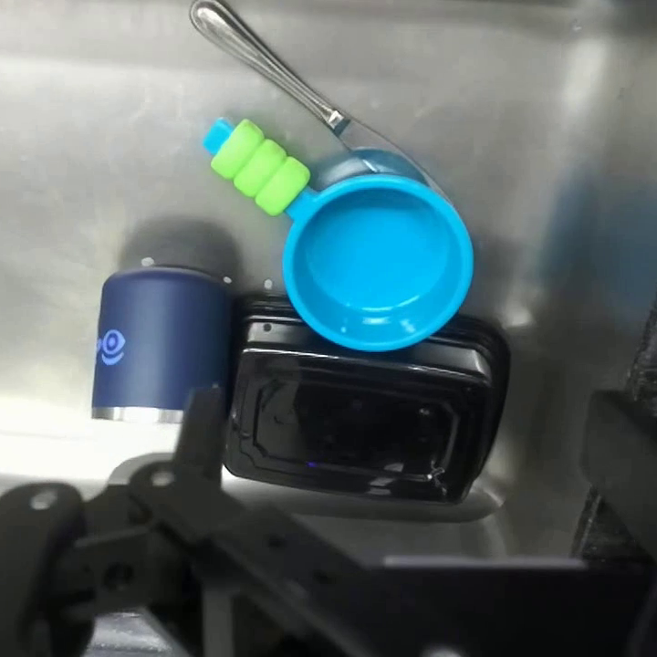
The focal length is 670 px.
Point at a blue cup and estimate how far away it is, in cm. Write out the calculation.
Location: (162, 343)
Endpoints: (159, 414), (173, 266)
Size in the image = sqrt((173 - 159)^2 + (414 - 266)^2) = 149 px
True size: about 9.3 cm
Distance from the camera = focal length * true size / size in the image = 670 * 9.3 / 149 = 41.8 cm
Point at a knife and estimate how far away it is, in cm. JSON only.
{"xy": [265, 63], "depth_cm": 40.6}
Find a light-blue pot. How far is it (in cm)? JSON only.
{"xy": [377, 261], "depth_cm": 46.8}
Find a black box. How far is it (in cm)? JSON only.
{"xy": [370, 421], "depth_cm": 46.3}
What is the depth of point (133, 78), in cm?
42.1
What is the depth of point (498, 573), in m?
0.10
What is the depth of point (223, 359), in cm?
44.3
